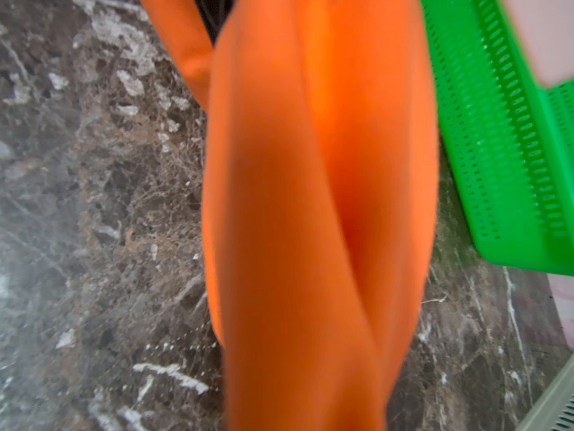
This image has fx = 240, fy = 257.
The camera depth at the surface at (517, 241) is 214 mm.
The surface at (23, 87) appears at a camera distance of 127 mm.
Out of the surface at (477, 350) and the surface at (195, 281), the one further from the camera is the surface at (477, 350).
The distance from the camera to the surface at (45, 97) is 130 mm.
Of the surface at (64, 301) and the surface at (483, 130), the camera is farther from the surface at (483, 130).
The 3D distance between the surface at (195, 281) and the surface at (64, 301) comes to 55 mm.
